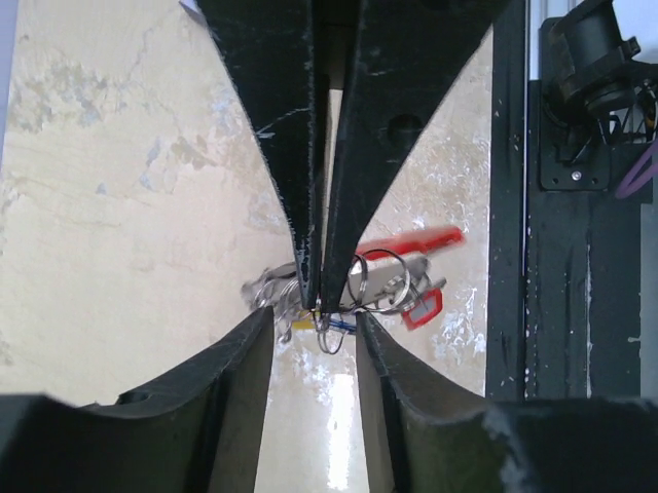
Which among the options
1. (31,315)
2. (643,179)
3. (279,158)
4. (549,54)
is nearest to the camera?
(279,158)

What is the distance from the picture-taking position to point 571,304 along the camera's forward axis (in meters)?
0.433

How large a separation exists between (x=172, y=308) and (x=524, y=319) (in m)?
0.437

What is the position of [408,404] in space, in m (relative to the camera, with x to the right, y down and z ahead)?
(0.013, 0.027, 0.070)

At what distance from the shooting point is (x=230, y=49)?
2.90 inches

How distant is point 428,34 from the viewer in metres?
0.067

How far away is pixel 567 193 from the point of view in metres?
0.442

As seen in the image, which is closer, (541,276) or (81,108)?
(541,276)

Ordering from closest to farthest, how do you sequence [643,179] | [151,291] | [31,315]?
[643,179] → [151,291] → [31,315]

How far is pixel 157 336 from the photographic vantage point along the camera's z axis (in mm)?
530

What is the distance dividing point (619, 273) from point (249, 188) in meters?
0.440

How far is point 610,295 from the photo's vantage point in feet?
1.393

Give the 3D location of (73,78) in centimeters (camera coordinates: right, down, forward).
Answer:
(-39.1, -25.5, 59.0)

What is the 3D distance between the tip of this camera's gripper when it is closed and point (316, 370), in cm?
35.9

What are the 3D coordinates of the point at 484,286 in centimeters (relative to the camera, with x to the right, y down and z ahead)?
(17.1, 4.2, 45.8)

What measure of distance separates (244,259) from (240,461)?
1.411 ft

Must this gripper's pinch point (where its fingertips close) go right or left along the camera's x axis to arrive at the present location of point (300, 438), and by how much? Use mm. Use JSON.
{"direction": "left", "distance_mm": 34}

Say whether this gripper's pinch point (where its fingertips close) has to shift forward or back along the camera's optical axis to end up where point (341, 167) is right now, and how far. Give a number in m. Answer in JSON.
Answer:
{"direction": "back", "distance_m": 0.052}

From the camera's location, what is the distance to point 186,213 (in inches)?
21.12

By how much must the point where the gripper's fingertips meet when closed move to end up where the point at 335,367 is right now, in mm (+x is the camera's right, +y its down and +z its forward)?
(8, 117, 333)

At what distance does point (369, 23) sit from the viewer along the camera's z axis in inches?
2.62

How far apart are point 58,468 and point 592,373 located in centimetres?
50.0

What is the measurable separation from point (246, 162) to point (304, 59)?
47.1cm

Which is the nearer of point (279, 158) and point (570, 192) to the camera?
point (279, 158)

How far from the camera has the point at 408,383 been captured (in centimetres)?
8.4

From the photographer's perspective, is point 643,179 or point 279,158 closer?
point 279,158

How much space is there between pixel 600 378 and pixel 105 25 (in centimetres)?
79.8
